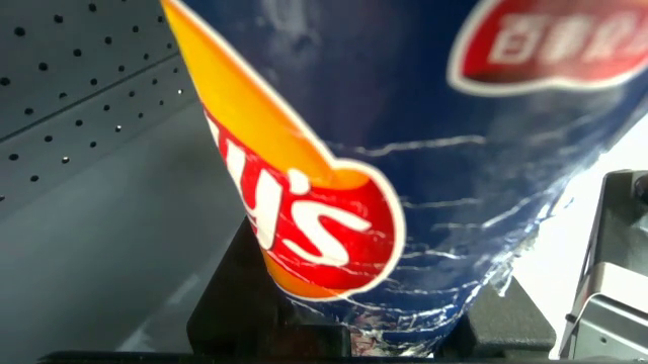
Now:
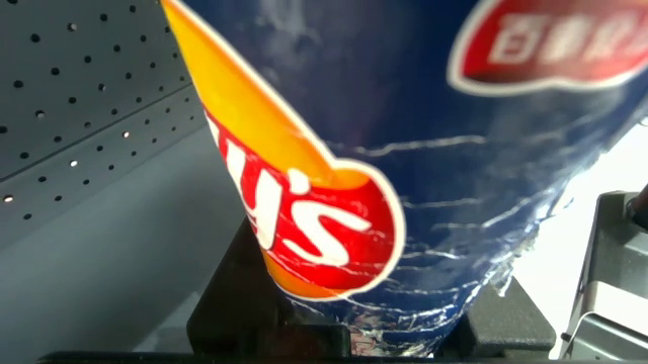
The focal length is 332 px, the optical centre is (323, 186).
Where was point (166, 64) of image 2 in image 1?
[151, 29]
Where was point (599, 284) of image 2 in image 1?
[606, 265]
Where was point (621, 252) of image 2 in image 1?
[628, 232]
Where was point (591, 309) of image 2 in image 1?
[598, 291]
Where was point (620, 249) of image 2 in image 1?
[627, 229]
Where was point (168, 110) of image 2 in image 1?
[155, 81]
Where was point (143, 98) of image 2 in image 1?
[126, 67]
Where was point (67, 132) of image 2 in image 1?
[39, 104]
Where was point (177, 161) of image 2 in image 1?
[167, 138]
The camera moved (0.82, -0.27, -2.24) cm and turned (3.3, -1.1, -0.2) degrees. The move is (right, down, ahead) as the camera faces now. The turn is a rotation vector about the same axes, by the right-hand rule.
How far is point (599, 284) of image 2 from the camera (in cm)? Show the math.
In image 1: (606, 265)
Lens distortion: small
Without the rotation = (606, 265) rotated by (-3.3, 1.1, 0.2) degrees = (622, 288)
Shift in x = 622 - 599 = 23 px
Pixels from centre = 622 - 323 = 299 px
Depth = (focal length · move right - pixels from centre · move ahead) / shift = (332 · 0.82 - 299 · (-2.24)) / 23 = (272.24 - (-669.76)) / 23 = 942 / 23 = 41.0 cm
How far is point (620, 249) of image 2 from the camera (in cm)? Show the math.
In image 1: (627, 229)
Lens distortion: small
Without the rotation = (627, 229) rotated by (-3.3, 1.1, 0.2) degrees = (642, 251)
Shift in x = 642 - 620 = 22 px
Pixels from centre = 642 - 323 = 319 px
Depth = (focal length · move right - pixels from centre · move ahead) / shift = (332 · 0.82 - 319 · (-2.24)) / 22 = (272.24 - (-714.56)) / 22 = 986.8 / 22 = 44.9 cm
